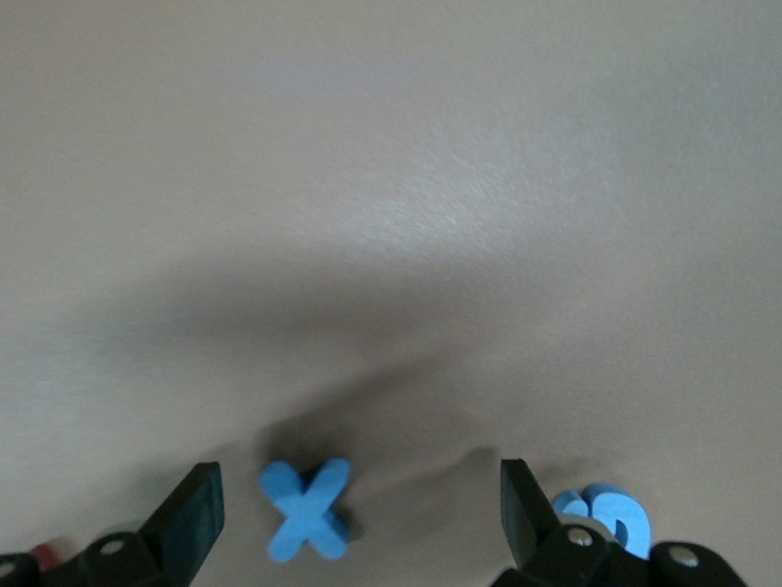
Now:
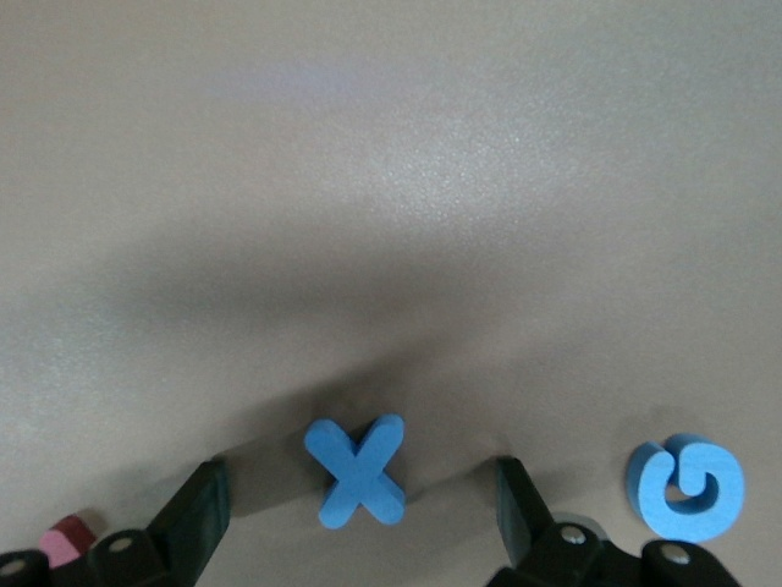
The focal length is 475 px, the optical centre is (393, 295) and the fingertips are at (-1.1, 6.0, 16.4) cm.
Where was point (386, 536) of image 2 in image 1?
[329, 570]
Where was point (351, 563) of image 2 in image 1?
out of view
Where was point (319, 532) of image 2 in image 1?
[268, 566]
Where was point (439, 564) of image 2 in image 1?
out of view
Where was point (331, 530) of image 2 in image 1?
[279, 564]
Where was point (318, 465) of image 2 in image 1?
[269, 503]
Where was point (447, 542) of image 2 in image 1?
[385, 577]
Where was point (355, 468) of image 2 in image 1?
[303, 507]
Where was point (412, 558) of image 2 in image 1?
out of view
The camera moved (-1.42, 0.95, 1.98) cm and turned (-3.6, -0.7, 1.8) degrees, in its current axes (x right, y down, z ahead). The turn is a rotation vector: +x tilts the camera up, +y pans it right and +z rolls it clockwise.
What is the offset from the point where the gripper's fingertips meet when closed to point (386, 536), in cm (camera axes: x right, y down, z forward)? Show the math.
Match in image 1: (329, 570)
Lens distortion: small
With the camera's turn undone = (329, 570) rotated by (3.6, 0.7, -1.8) degrees = (345, 533)
Parallax in x = 345 - 386 = -41 px
Pixels from centre = 345 - 393 = -48 px
Depth = (focal length * move right - pixels from centre * move ahead) / parallax = (475 * (-1.42) - (-48) * 1.98) / (-41) = (-674.5 - (-95.04)) / (-41) = -579.46 / (-41) = 14.1 cm
Right of the camera = (x - centre x) * depth / focal length = (386 - 393) * 14.1 / 475 = -0.2 cm
Down from the camera = (y - centre y) * depth / focal length = (536 - 295) * 14.1 / 475 = 7.2 cm
From the fingertips = (right, down, depth) - fingertips = (-0.2, 7.2, 14.1) - (-1.1, 6.0, 16.4) = (0.9, 1.2, -2.3) cm
Between the fingers? yes
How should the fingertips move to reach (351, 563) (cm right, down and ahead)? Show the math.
Match in image 1: out of view, so can't triangulate
Estimated depth ≈ 14.8 cm
Right of the camera = (x - centre x) * depth / focal length = (351 - 393) * 14.8 / 475 = -1.3 cm
Down from the camera = (y - centre y) * depth / focal length = (563 - 295) * 14.8 / 475 = 8.4 cm
From the fingertips = (right, down, depth) - fingertips = (-1.3, 8.4, 14.8) - (-1.1, 6.0, 16.4) = (-0.2, 2.4, -1.6) cm
Between the fingers? no
